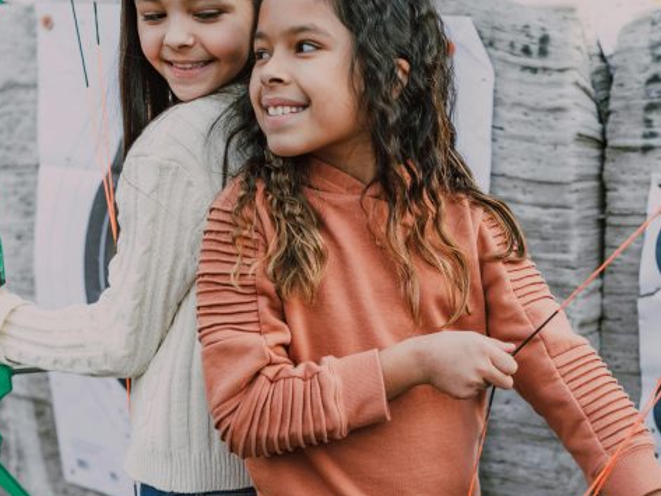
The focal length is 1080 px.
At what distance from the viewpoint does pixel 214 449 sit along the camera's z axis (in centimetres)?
134

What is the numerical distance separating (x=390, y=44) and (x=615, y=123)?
65cm

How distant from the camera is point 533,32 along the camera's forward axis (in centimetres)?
167

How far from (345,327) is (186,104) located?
14.3 inches

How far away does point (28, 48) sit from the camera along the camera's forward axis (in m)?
2.26

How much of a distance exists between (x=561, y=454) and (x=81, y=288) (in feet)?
3.41

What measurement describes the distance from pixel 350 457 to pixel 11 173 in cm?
140

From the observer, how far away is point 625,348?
1745 millimetres

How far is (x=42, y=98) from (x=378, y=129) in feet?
4.02

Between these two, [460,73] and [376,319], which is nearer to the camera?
[376,319]

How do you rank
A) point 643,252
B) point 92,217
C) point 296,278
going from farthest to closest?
point 92,217, point 643,252, point 296,278

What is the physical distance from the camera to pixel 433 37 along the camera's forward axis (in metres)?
1.25

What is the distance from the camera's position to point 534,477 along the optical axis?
5.88 ft

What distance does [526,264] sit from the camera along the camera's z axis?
1.29m

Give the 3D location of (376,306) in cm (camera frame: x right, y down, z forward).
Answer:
(5, 7, 120)

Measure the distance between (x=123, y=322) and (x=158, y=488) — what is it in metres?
0.22

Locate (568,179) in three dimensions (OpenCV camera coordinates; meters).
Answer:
(0.37, -0.11, 1.68)

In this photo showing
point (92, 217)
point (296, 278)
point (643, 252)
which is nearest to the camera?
point (296, 278)

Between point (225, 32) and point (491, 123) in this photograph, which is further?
point (491, 123)

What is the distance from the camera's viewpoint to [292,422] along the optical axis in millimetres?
1112

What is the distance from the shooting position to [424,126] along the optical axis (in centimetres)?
124

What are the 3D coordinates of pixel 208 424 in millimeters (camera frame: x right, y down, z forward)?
(-150, 219, 1343)

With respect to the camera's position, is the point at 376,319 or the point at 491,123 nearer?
the point at 376,319
